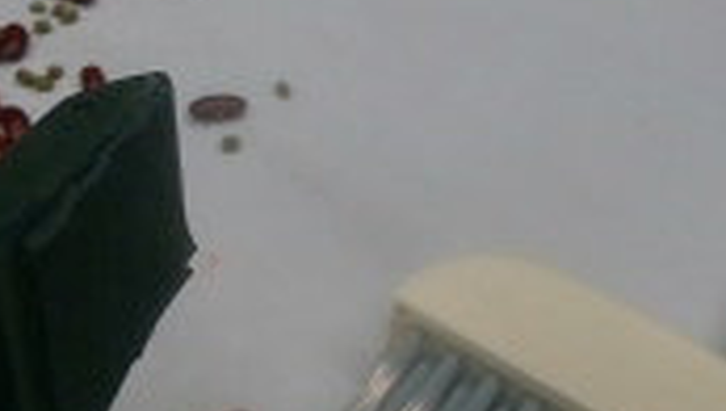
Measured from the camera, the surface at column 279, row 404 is 20.7 cm away.
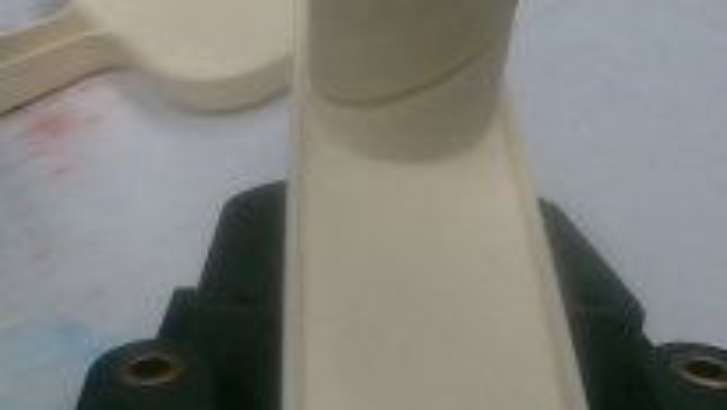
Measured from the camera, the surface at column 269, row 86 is 31.9 cm away.
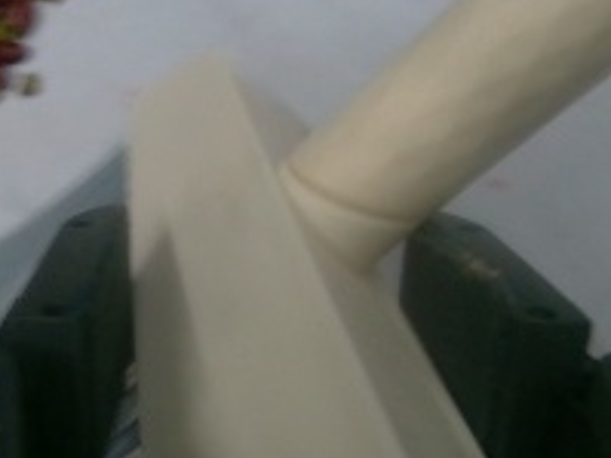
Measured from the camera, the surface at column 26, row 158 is 18.4 cm away.
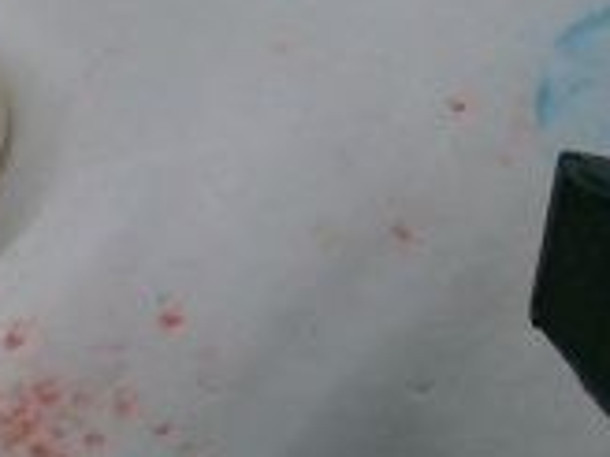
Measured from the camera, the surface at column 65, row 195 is 17.0 cm away.
